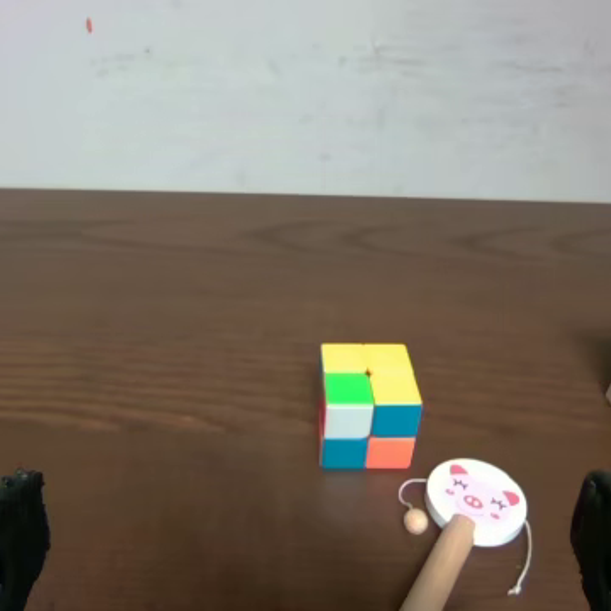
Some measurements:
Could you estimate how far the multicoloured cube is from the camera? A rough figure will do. 279 millimeters.
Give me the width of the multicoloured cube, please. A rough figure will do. 49 millimeters.
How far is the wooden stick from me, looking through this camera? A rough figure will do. 245 millimeters.
